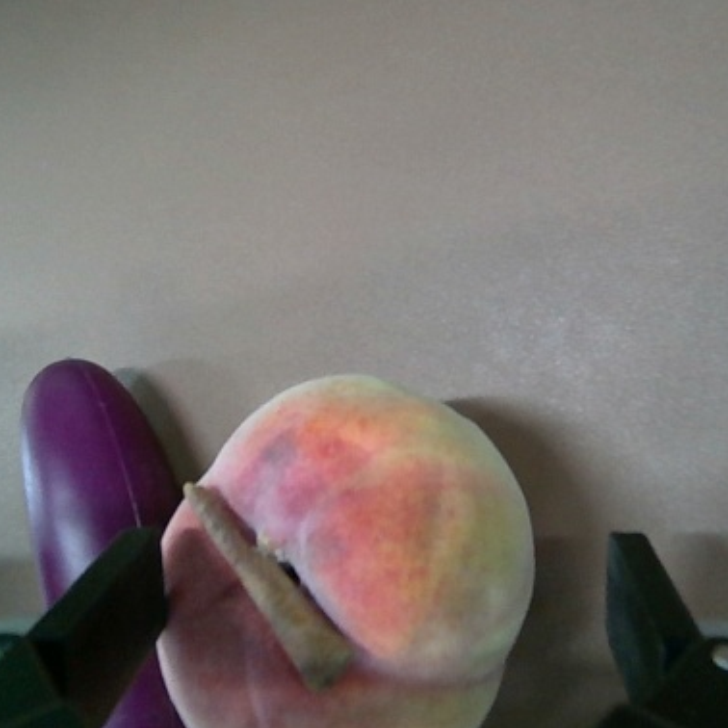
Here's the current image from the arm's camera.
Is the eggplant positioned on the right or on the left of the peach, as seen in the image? Left
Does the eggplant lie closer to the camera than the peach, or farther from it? Farther
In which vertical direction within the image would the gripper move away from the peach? Down
